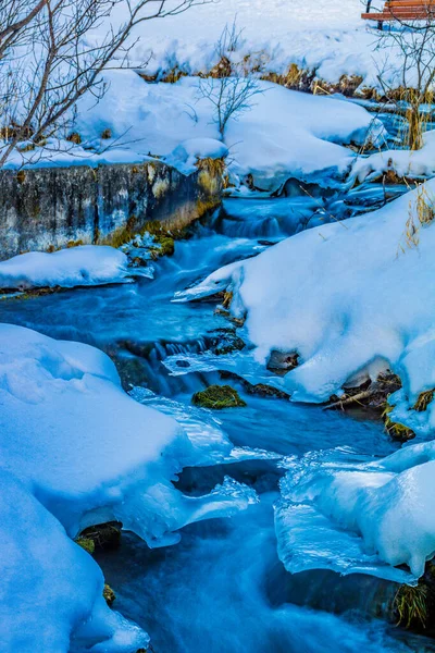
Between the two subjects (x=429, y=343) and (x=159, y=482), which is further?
(x=429, y=343)

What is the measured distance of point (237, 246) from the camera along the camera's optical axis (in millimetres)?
8680

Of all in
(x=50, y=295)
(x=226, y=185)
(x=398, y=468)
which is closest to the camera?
(x=398, y=468)

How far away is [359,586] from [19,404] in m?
1.69

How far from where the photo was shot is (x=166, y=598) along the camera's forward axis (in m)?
3.20

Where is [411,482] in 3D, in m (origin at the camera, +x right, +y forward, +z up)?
(0.80, 3.05, -0.65)

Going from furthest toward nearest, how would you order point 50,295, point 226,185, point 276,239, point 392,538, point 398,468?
point 226,185 > point 276,239 > point 50,295 > point 398,468 > point 392,538

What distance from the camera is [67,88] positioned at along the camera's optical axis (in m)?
10.5

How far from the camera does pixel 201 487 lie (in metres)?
3.94

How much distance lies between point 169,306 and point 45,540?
479 cm

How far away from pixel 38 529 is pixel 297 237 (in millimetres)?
4599

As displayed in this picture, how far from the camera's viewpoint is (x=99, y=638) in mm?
2451

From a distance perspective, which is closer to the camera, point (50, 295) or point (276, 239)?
point (50, 295)

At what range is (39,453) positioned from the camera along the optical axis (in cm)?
306

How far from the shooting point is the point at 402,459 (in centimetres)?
374

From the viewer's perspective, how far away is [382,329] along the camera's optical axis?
5.13 m

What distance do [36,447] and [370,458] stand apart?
81.7 inches

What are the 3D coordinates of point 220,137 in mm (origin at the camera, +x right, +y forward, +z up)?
(42, 11312, 2893)

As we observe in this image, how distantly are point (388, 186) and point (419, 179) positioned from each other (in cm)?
79

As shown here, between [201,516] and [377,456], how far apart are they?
1.25 metres

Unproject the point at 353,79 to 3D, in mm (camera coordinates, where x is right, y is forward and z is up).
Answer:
(2926, 15820, 5281)

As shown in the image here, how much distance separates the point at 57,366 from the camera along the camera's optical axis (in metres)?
3.97

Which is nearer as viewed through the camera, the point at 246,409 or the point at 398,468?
the point at 398,468
